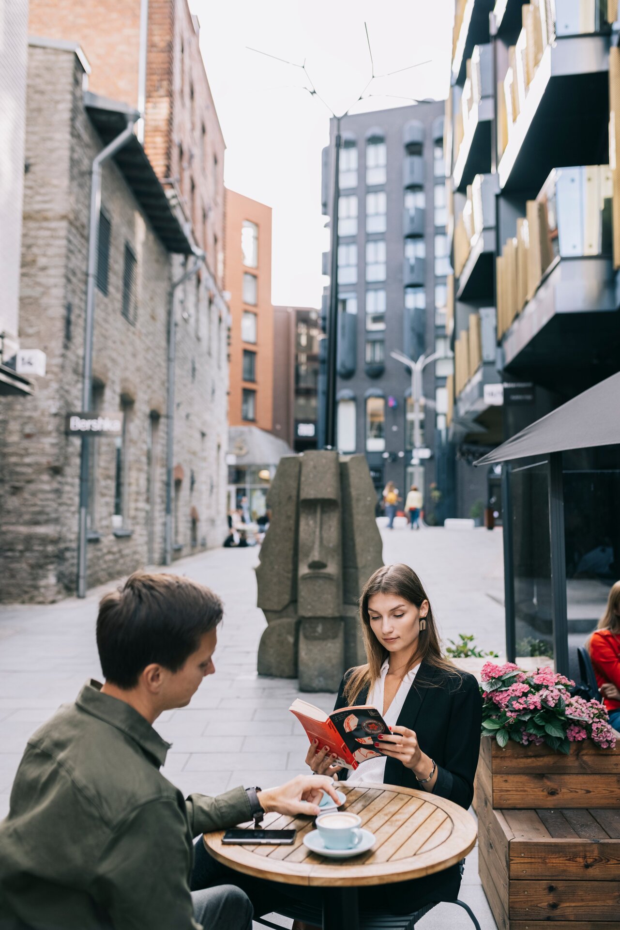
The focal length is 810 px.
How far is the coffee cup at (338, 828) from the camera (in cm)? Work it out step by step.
Endpoints: (315, 824), (360, 824)
Actual size ≈ 11.5 cm
Size in the image = 360 - 315 = 45 px
Depth = focal length × actual size / size in the image = 810 × 11.5 / 45 = 207.0 cm
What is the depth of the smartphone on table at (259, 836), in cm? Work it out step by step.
Endpoints: (223, 836), (296, 836)
Actual size ≈ 19.6 cm
Size in the image = 296 - 223 = 73 px
Depth = focal length × actual size / size in the image = 810 × 19.6 / 73 = 217.5 cm
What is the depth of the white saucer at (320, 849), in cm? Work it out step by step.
Endpoints: (302, 843), (376, 841)
Actual size ≈ 18.4 cm
Size in the image = √((376 - 302)² + (843 - 841)²) = 74 px
Depth = focal length × actual size / size in the image = 810 × 18.4 / 74 = 201.4 cm
